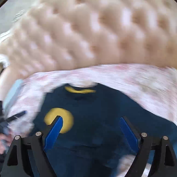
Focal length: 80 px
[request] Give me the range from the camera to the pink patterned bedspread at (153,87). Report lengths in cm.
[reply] The camera is 20.6 centimetres from the pink patterned bedspread at (153,87).
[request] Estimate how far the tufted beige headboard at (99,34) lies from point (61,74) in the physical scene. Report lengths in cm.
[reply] It's about 27.0 centimetres.
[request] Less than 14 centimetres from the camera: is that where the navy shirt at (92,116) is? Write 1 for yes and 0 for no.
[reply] 0
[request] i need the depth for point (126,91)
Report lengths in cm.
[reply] Roughly 23.0 centimetres from the viewpoint.
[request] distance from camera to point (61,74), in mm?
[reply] Somewhere near 420 millimetres.
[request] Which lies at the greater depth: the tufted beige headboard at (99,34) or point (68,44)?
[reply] Point (68,44) lies farther out.
